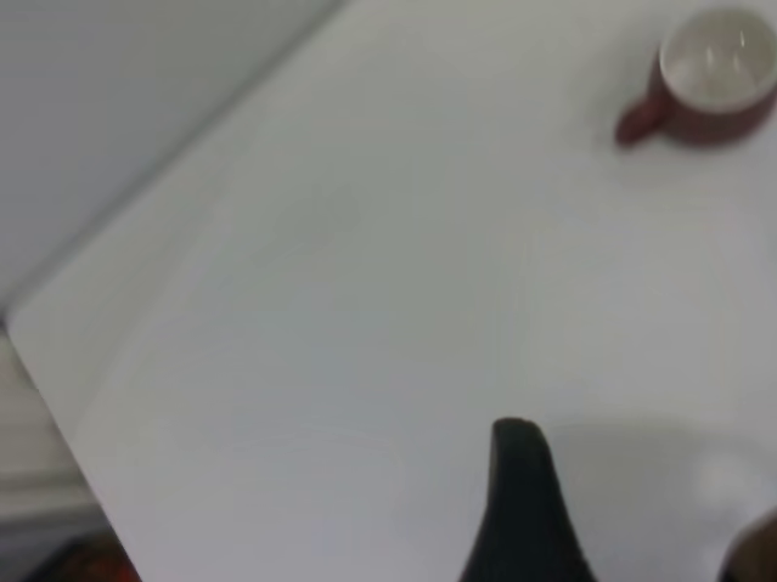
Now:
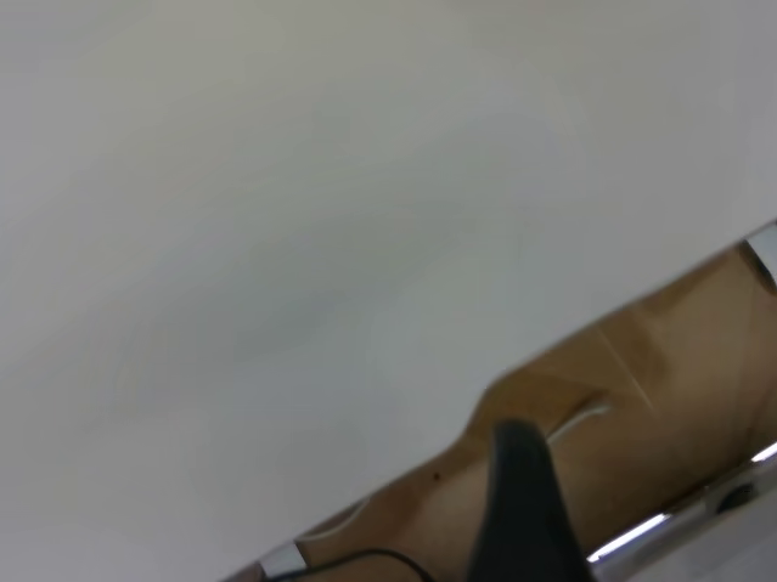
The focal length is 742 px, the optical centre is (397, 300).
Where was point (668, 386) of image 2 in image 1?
out of view
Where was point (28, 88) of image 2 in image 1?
[300, 346]
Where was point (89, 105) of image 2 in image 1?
[349, 353]
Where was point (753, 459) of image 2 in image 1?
out of view
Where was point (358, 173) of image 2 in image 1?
[584, 380]
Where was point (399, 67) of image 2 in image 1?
[600, 273]
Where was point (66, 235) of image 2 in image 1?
[360, 469]
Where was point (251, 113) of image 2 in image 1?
[479, 339]
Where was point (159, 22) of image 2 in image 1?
[386, 269]
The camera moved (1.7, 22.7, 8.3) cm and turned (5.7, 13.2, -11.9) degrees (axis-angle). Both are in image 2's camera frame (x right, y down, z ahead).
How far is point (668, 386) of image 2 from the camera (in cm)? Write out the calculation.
In image 1: out of view, so can't triangulate
Depth ≈ 125.1 cm
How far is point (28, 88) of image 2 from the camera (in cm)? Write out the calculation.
In image 1: (300, 346)
Lens distortion: small
With the camera's turn undone = (300, 346) rotated by (-5.7, -13.2, 11.9) degrees = (100, 384)
Parallax in y = 384 - 88 = 296 px
Pixels from centre = 384 - 300 = 84 px
Depth = (focal length · move down - pixels from centre · move ahead) / parallax = (742 · 22.7 - 84 · 8.3) / 296 = (16843.4 - 697.2) / 296 = 16146.2 / 296 = 54.5 cm
